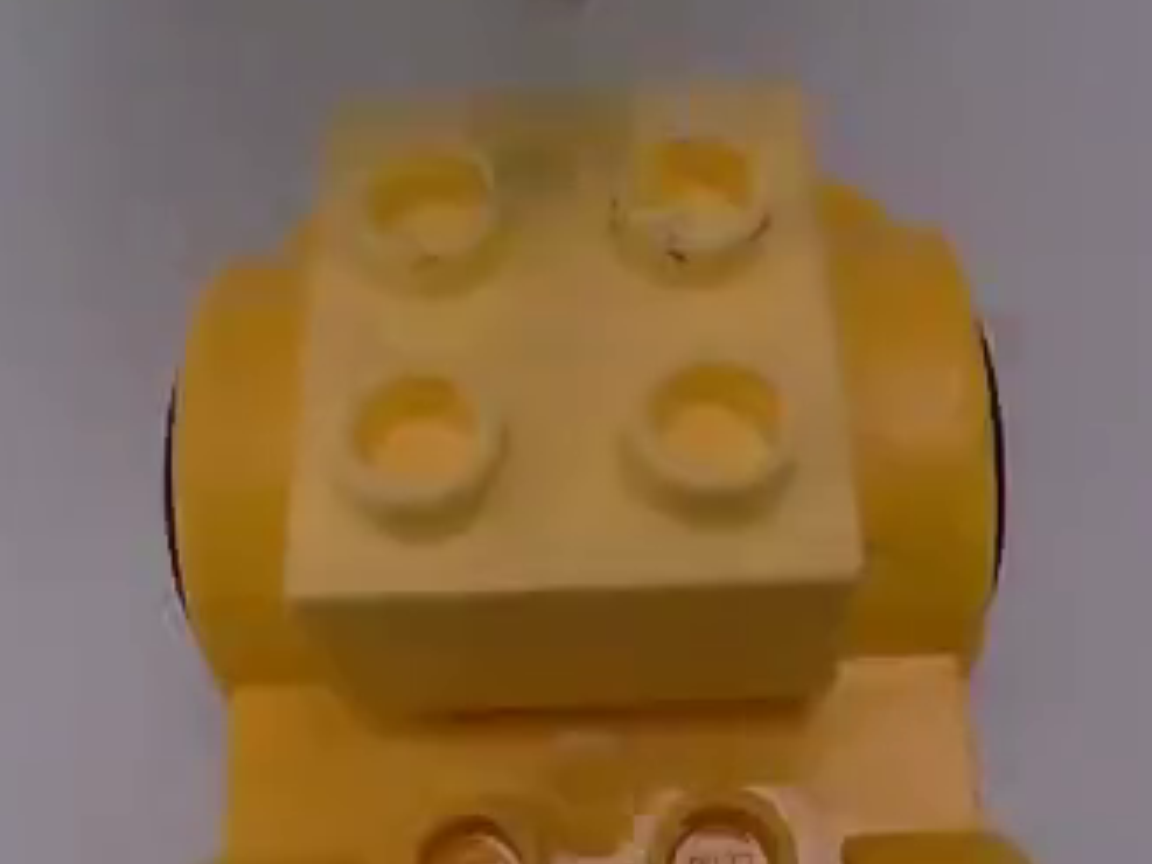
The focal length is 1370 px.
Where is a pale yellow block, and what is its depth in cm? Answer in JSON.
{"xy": [495, 550], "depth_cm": 7.5}
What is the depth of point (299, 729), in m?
0.09
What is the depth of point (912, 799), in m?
0.09
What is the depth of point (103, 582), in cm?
11.7
